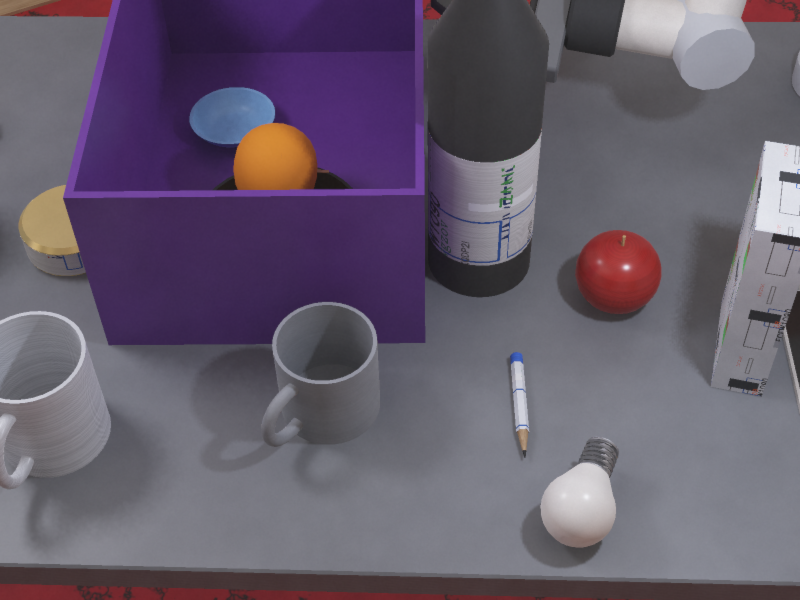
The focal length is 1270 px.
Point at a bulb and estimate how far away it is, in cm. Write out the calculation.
Location: (583, 497)
Opposite edges: (546, 489), (612, 493)
Apparent size = sqrt((612 - 546)**2 + (493 - 489)**2) = 66 px
Actual size ~ 4.7 cm
Depth = focal length * actual size / apparent size = 1270 * 4.7 / 66 = 90.4 cm
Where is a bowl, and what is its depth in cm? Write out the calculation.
Location: (230, 115)
Opposite edges: (199, 135), (261, 93)
Apparent size = sqrt((261 - 199)**2 + (135 - 93)**2) = 75 px
Actual size ~ 7.3 cm
Depth = focal length * actual size / apparent size = 1270 * 7.3 / 75 = 123.6 cm
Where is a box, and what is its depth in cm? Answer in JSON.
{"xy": [761, 275], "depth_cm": 89.4}
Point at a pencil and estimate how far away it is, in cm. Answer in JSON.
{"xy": [520, 399], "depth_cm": 98.4}
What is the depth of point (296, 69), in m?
1.259
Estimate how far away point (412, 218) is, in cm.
92.4
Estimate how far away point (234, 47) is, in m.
1.273
